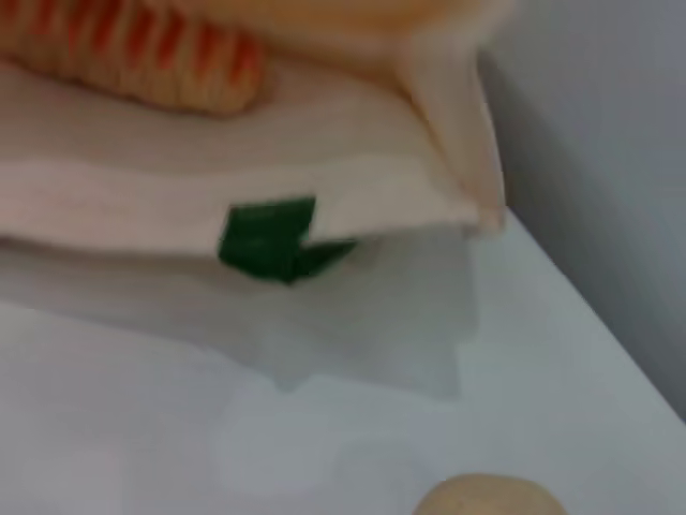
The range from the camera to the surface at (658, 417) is three hundred fifty-two millimetres.
